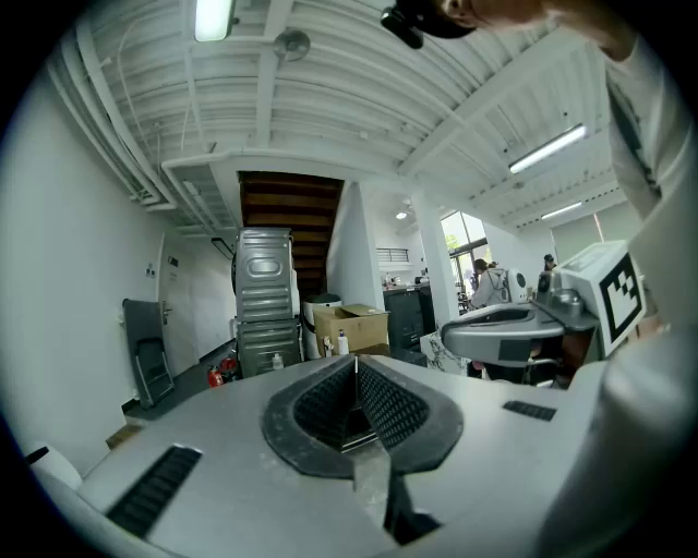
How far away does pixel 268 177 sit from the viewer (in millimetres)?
1591

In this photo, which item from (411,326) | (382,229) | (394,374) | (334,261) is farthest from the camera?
(382,229)

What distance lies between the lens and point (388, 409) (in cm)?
7.0

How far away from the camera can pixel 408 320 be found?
1.832m

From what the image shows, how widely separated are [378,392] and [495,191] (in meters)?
3.613

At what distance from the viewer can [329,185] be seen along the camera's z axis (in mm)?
1888

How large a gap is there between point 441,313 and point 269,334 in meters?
1.825

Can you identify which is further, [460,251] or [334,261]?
[460,251]

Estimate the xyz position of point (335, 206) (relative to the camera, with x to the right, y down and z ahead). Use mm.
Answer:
(-231, -963, 2113)

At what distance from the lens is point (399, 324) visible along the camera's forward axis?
1770mm

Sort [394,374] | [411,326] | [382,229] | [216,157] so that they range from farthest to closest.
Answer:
[382,229], [411,326], [216,157], [394,374]

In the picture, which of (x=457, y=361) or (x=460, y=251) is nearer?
(x=457, y=361)

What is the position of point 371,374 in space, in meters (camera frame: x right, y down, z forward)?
(0.011, 0.057, 0.089)

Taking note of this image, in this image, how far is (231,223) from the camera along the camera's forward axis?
2337 mm

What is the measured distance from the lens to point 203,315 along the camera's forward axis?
2.567m

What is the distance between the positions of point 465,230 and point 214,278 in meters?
8.564

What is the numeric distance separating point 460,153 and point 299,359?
2.934 metres

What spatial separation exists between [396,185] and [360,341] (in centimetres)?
186.4

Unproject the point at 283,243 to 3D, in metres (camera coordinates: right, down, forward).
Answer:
(-0.620, -0.306, 1.392)

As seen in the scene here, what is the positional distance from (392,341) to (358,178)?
6.136 feet

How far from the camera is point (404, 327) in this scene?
1.786 metres

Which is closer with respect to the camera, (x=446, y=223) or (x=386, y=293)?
(x=386, y=293)

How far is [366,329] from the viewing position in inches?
50.49
